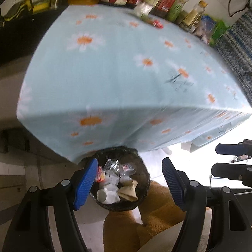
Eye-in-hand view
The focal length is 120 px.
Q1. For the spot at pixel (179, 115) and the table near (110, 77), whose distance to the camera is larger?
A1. the spot at pixel (179, 115)

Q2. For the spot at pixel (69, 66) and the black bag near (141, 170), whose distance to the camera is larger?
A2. the black bag near (141, 170)

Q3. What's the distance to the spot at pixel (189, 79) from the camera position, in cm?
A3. around 17.8 cm

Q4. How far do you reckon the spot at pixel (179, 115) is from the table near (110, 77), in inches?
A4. around 4.7 in

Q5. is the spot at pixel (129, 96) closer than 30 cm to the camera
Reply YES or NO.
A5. YES

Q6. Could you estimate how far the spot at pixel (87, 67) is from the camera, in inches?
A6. around 4.8 in

